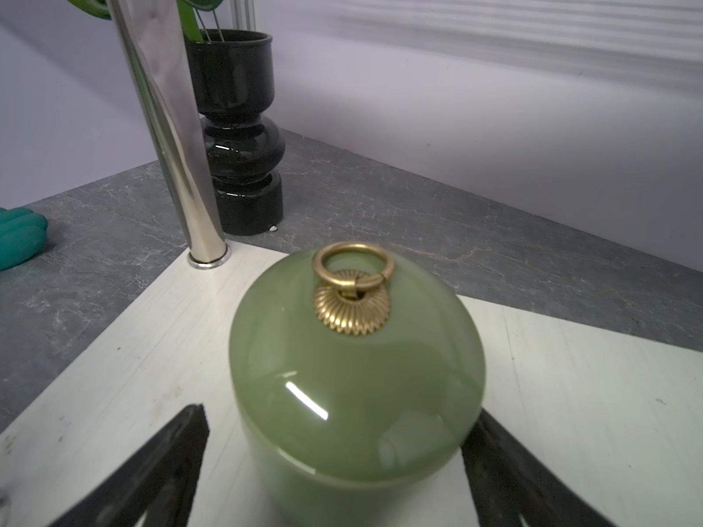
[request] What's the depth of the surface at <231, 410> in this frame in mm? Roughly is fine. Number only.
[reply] 141
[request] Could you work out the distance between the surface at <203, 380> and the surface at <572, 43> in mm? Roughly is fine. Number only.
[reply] 479
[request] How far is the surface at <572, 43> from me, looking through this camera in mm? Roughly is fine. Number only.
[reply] 348
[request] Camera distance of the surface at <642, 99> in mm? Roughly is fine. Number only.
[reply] 345
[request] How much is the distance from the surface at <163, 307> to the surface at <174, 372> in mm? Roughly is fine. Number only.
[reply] 47
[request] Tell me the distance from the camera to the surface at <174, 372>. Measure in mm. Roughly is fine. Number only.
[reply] 150
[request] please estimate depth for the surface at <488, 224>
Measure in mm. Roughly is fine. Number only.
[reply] 412
